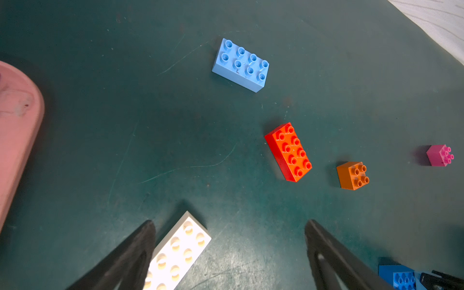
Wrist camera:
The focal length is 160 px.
> Determine whether the long blue brick at pixel (239, 65) or the orange block at pixel (353, 178) is closer to the camera.
The long blue brick.
> What does the long blue brick at pixel (239, 65) measure lengthwise?
6.2 cm.
